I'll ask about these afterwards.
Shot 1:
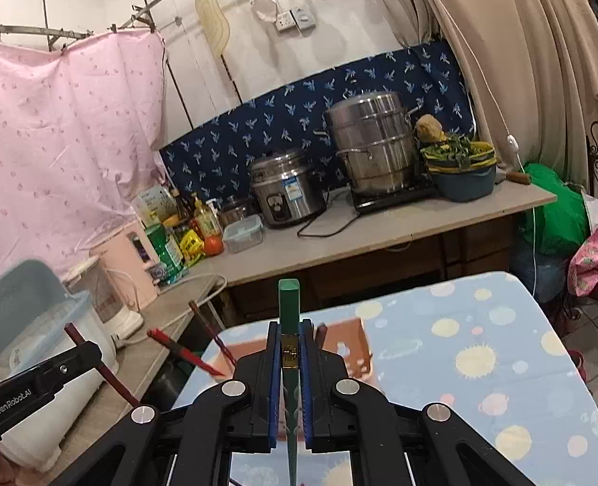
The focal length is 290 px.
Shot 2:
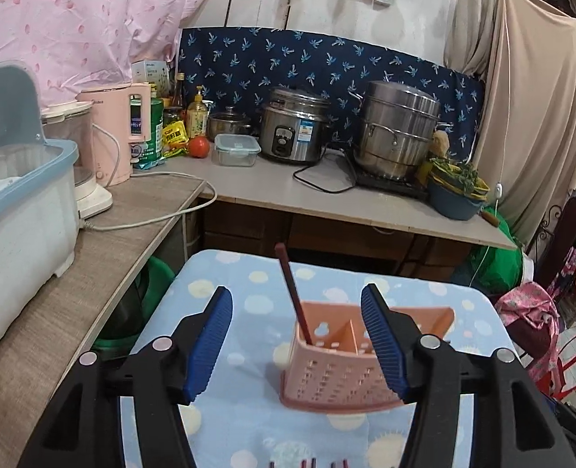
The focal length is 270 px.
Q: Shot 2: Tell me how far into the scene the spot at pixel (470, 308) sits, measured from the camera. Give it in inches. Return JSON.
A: {"estimate_in": 18.8}
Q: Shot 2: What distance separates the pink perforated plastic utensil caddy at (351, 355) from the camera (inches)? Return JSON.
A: {"estimate_in": 8.6}
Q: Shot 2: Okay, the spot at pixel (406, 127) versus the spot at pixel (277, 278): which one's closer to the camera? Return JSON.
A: {"estimate": "spot at pixel (277, 278)"}
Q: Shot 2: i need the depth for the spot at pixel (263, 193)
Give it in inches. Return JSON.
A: {"estimate_in": 28.2}
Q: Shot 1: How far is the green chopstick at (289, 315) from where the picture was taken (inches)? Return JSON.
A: {"estimate_in": 4.0}
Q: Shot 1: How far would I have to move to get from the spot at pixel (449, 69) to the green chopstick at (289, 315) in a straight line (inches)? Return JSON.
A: {"estimate_in": 50.5}
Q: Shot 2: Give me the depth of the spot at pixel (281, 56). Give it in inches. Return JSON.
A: {"estimate_in": 38.2}
